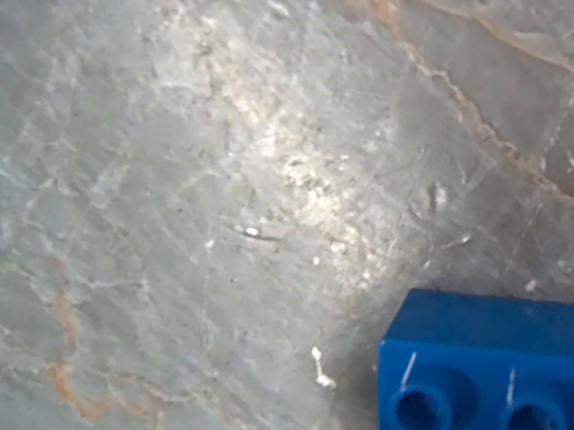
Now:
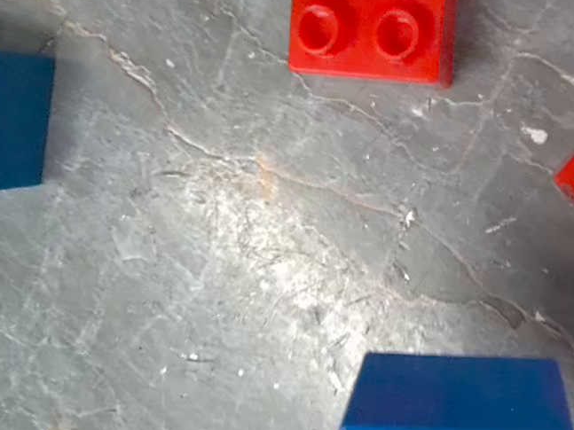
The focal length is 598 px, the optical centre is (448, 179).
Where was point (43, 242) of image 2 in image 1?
[51, 47]
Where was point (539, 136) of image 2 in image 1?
out of view
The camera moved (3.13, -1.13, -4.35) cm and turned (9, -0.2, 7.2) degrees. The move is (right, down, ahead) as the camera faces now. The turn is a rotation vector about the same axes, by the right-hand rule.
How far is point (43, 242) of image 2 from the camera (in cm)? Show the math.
Same point in image 1: (51, 47)
Lens distortion: small, but non-square pixels can throw off triangulation
Depth by eye ≈ 15.7 cm
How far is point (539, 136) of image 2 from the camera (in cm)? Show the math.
Same point in image 1: out of view, so can't triangulate
Depth by eye ≈ 13.5 cm
